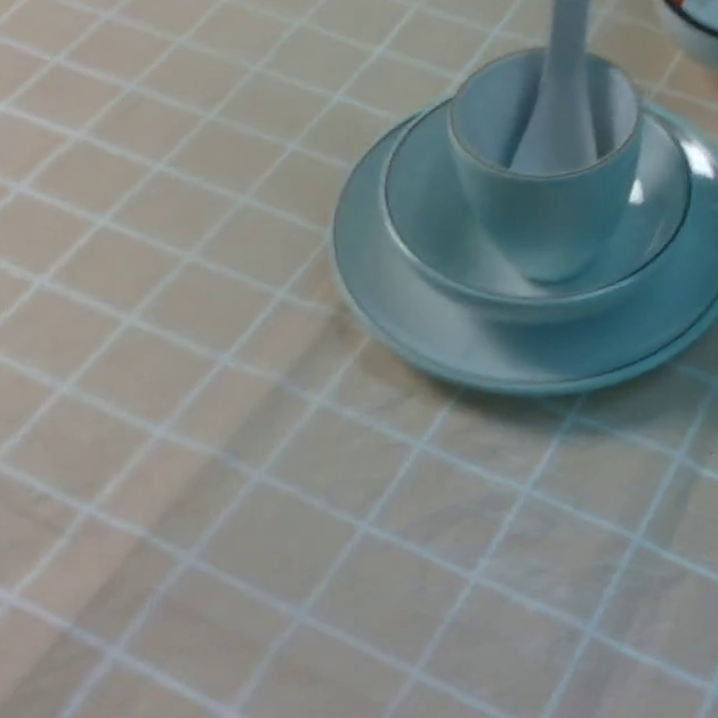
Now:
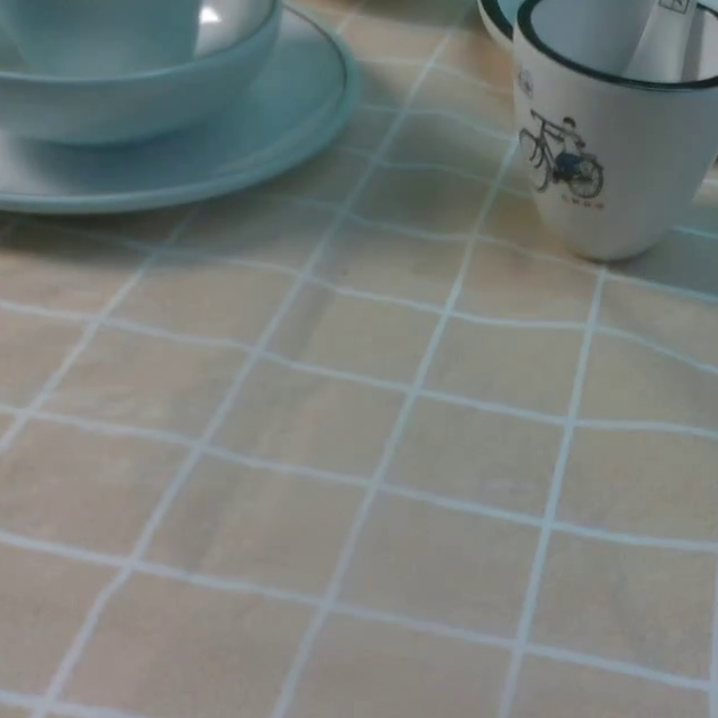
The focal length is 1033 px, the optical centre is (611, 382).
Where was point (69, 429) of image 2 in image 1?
[502, 597]
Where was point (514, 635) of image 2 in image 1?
out of view
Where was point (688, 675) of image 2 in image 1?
out of view
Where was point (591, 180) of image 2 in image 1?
out of view
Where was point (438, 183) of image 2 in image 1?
out of view
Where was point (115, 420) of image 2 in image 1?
[533, 594]
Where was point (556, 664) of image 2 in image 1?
out of view
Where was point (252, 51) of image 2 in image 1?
[660, 258]
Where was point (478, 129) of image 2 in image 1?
out of view
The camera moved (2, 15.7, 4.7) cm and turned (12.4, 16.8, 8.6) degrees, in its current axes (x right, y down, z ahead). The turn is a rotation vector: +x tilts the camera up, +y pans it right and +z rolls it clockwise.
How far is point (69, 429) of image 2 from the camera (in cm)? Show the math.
Match in image 1: (502, 597)
Lens distortion: small
Corrected for the turn = (502, 597) rotated by (-12.4, -16.8, -8.6) degrees = (213, 915)
Shift in y = 915 - 429 = 486 px
Pixels from centre = 915 - 382 = 533 px
Depth = (focal length * move down - pixels from centre * move ahead) / shift = (1033 * 15.7 - 533 * 4.7) / 486 = (16218.1 - 2505.1) / 486 = 13713 / 486 = 28.2 cm
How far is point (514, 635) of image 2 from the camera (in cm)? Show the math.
Match in image 1: out of view, so can't triangulate
Depth by eye ≈ 25.4 cm
